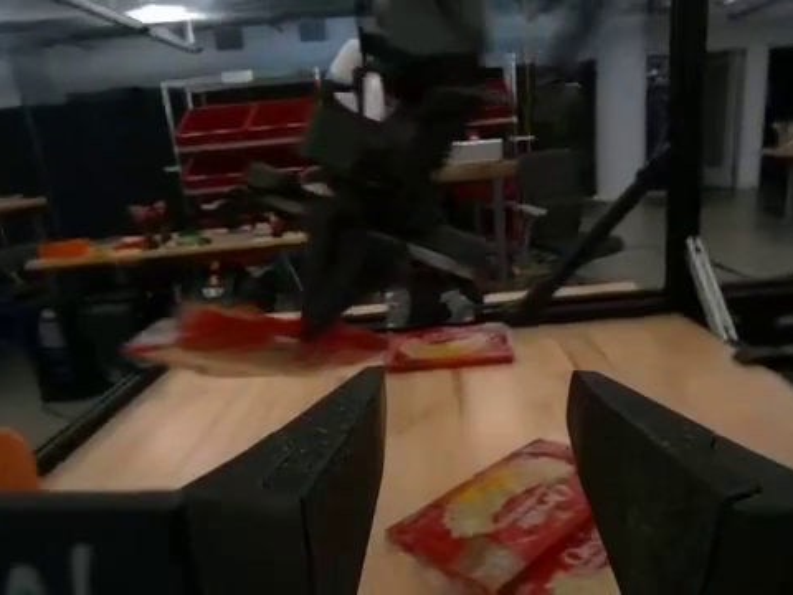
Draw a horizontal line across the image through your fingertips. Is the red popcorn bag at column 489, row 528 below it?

yes

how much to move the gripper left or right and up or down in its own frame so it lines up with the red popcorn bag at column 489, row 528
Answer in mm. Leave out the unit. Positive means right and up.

[25, -209]

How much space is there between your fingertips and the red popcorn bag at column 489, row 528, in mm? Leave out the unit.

283

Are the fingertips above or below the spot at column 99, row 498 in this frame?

above

